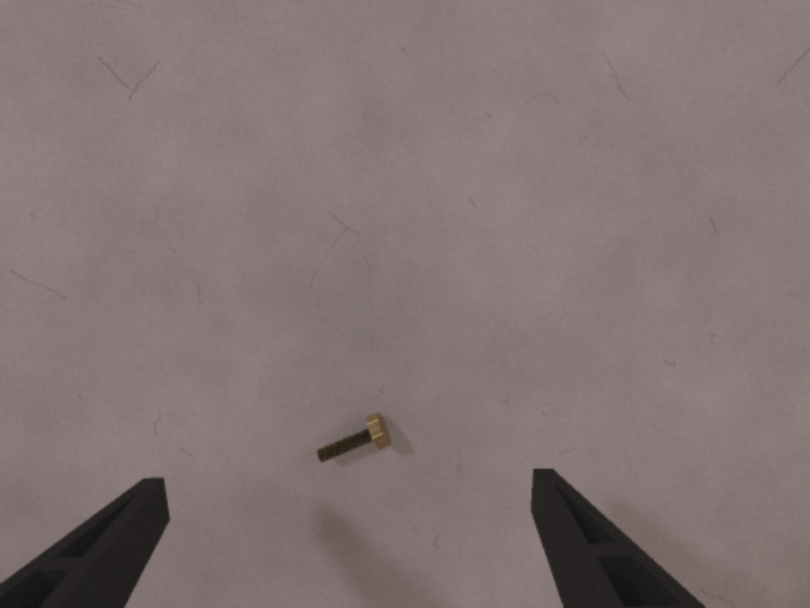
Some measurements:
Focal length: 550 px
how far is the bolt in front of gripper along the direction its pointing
about 3.2 centimeters
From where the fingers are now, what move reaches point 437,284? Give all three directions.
right by 2.1 centimeters; up by 3.7 centimeters; forward by 3.9 centimeters
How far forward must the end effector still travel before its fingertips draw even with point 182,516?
about 3.6 centimeters
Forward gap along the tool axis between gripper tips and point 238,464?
about 3.7 centimeters
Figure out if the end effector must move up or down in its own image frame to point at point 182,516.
down
